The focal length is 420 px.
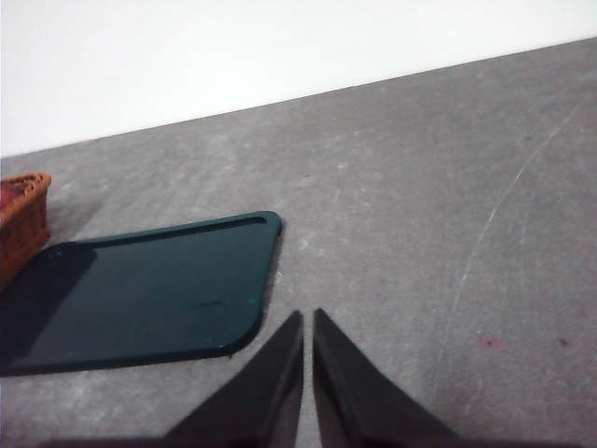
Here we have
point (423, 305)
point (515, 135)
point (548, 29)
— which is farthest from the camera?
point (548, 29)

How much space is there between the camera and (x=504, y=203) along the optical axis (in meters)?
0.341

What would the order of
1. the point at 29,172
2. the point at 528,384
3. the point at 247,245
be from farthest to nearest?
the point at 29,172
the point at 247,245
the point at 528,384

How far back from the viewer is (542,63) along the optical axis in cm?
57.4

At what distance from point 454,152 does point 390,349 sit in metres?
0.252

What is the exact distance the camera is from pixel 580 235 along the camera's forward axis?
0.291 m

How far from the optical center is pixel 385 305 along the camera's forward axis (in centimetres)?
28.0

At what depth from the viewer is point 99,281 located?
1.250ft

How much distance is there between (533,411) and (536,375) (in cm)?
2.1

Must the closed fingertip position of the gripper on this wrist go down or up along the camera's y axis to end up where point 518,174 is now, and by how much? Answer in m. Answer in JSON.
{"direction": "up", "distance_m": 0.072}

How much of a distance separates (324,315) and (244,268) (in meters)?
0.234

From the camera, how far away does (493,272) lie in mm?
282

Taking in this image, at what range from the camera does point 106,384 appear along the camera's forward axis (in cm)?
28.1

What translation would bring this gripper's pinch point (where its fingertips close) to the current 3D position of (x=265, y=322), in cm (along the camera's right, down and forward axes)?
(-2.9, 4.0, 17.1)

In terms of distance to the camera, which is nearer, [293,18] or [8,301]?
[8,301]

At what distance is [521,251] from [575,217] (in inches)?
2.14

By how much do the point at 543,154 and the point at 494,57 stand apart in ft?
1.071

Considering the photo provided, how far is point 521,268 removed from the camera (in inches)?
11.00

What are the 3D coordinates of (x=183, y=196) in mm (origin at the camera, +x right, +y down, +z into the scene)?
(-144, -31, 496)

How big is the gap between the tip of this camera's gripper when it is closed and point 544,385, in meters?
0.156

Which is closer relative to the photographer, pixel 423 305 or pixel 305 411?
pixel 305 411

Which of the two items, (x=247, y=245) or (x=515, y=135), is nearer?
(x=247, y=245)

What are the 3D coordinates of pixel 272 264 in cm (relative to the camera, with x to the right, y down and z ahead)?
(-2.7, 3.5, 34.6)

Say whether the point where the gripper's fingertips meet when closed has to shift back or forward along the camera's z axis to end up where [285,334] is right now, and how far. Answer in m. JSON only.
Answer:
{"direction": "back", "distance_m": 0.020}

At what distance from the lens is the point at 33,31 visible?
2.266 feet

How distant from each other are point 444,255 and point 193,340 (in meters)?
0.188

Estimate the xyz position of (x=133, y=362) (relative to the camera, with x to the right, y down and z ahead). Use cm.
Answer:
(-11.7, 9.5, 28.7)
